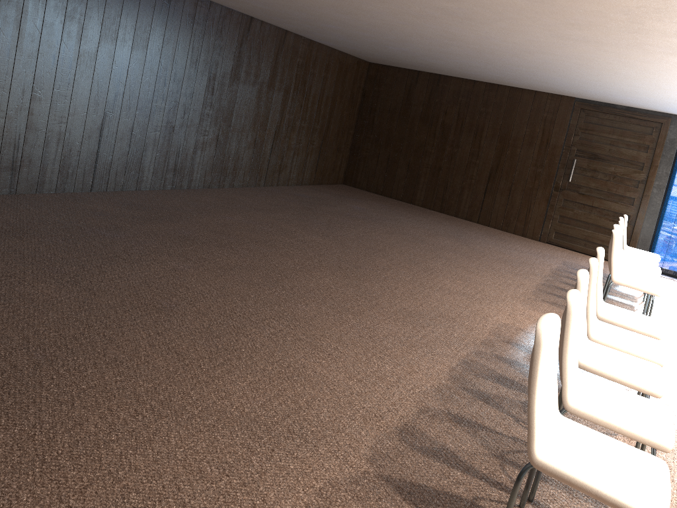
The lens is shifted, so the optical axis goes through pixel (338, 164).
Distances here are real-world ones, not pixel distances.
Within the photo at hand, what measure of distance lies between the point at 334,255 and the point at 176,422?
348 centimetres

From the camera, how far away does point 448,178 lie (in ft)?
34.4

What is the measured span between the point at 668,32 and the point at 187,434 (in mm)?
3773

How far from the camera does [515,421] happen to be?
326cm

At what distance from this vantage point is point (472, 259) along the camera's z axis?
284 inches

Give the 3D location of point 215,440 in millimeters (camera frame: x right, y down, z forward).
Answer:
(-533, 1192, 2506)

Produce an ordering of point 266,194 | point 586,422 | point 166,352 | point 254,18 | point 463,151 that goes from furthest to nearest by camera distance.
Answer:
1. point 463,151
2. point 266,194
3. point 254,18
4. point 586,422
5. point 166,352

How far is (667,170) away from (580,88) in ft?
7.04

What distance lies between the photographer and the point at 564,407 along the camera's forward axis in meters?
2.53

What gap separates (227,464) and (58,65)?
467cm

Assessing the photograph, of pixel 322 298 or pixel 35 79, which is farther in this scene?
pixel 35 79

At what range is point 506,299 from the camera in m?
5.72

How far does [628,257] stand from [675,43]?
3683 mm

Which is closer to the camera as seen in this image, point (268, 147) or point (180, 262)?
point (180, 262)

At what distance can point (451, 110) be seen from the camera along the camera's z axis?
10490 mm

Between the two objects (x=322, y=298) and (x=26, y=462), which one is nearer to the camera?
(x=26, y=462)

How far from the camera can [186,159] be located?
300 inches

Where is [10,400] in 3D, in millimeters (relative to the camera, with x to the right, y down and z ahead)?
(-1401, 1007, 2474)

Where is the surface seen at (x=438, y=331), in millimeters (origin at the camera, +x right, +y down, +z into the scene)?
(761, 1274, 4434)

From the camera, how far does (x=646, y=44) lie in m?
4.40

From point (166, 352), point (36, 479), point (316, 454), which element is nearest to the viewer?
point (36, 479)

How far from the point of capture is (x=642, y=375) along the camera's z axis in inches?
122

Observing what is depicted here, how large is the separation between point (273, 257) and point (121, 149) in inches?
97.7
